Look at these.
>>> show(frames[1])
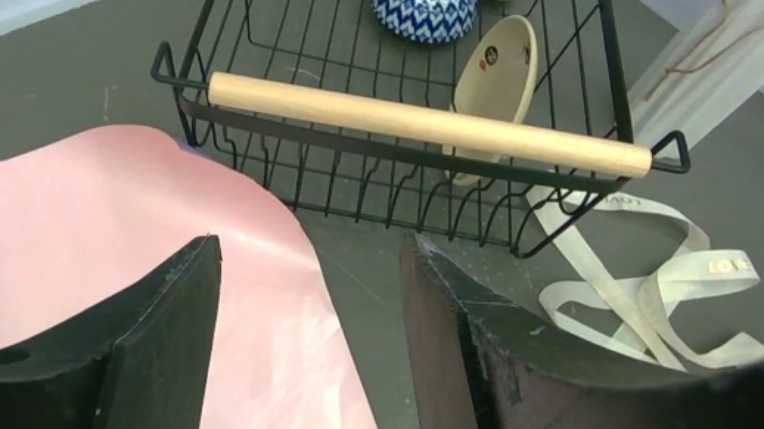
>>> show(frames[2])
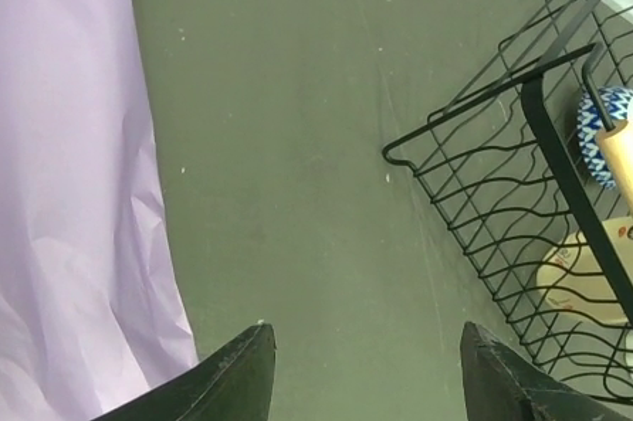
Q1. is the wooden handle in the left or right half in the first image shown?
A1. Left.

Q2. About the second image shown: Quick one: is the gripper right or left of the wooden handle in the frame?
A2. Left.

